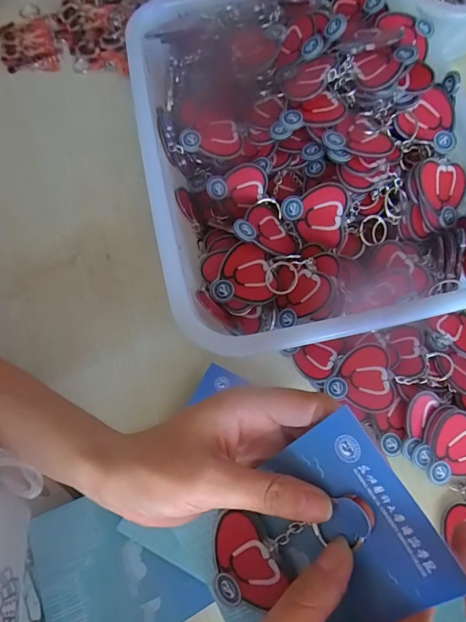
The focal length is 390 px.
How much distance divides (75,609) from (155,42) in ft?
1.49

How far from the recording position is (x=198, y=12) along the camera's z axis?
1.251 feet

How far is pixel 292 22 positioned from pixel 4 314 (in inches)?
14.31

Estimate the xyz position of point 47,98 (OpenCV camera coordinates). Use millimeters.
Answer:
(-224, -258, 495)

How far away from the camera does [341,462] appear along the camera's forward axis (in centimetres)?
16.6

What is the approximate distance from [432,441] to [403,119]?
0.839 feet

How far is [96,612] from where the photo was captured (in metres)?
0.25

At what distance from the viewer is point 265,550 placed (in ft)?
0.60

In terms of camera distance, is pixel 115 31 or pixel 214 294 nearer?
pixel 214 294

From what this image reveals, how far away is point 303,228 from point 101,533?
0.27 meters

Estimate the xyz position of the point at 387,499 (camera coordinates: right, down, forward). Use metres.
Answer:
(0.064, 0.078, 0.153)

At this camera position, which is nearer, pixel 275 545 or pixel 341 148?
pixel 275 545

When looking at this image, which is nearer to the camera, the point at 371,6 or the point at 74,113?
the point at 371,6

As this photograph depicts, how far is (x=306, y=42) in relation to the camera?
329 mm

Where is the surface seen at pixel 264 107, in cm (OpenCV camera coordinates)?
(2.7, -16.9, 33.0)

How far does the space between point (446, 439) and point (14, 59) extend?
60.1 cm

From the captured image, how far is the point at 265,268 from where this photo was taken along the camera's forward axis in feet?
0.99

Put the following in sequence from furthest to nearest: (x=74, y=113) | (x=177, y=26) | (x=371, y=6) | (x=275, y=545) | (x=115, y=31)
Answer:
(x=74, y=113)
(x=115, y=31)
(x=177, y=26)
(x=371, y=6)
(x=275, y=545)

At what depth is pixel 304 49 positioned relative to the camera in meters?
0.33

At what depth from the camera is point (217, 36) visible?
0.37 meters

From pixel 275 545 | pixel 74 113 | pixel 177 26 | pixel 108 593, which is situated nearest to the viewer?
pixel 275 545

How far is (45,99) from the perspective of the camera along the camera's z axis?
49.7cm

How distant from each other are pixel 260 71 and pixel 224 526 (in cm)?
34.9
